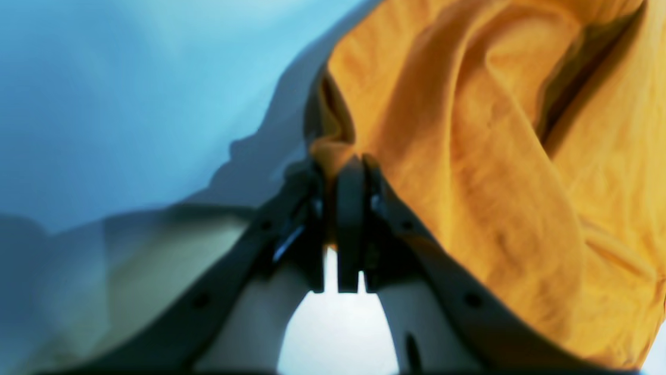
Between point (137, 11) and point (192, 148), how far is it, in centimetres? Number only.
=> 4.8
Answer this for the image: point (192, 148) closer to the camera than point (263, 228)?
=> nope
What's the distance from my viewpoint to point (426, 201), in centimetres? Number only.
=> 15.2
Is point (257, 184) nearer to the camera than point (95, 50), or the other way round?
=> point (95, 50)
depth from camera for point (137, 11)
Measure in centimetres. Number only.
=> 11.0
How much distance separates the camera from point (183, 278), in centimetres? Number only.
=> 12.8
